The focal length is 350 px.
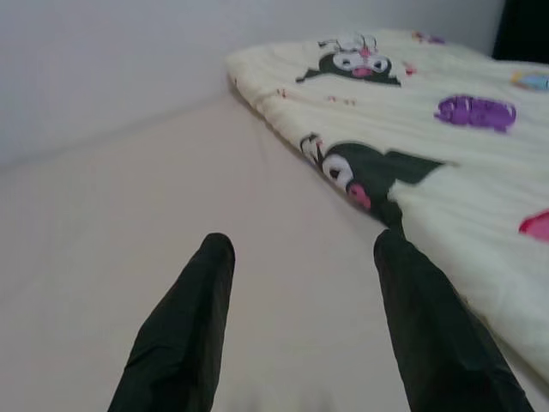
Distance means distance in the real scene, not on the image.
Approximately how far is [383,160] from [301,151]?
151mm

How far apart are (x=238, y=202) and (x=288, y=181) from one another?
84 mm

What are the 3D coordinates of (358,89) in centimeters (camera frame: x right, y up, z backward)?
(15.6, 22.1, -66.8)

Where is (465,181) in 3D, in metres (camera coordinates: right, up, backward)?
(0.221, 0.028, -0.411)

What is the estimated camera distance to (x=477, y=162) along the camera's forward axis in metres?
0.438

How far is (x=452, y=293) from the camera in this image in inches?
2.90

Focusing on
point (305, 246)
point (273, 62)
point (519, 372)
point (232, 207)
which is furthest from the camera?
point (273, 62)

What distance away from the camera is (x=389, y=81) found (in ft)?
2.240

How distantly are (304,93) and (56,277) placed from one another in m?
0.503

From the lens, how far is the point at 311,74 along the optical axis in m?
0.739

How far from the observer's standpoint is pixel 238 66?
78.4 centimetres

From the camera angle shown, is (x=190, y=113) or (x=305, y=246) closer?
(x=305, y=246)

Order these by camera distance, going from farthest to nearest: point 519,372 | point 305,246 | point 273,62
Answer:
point 273,62
point 305,246
point 519,372

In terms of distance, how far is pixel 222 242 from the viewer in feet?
0.325

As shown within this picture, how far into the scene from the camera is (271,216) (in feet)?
1.578

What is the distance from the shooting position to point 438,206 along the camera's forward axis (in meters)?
0.382

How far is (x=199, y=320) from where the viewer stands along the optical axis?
0.066 meters

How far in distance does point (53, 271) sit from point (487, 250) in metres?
0.514

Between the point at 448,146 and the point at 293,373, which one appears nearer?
the point at 293,373

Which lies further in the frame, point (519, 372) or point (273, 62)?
point (273, 62)

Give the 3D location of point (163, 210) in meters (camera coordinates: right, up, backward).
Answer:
(-0.173, -0.009, -0.528)

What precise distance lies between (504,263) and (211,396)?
1.082 feet

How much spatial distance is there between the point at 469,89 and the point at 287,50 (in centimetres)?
40.3
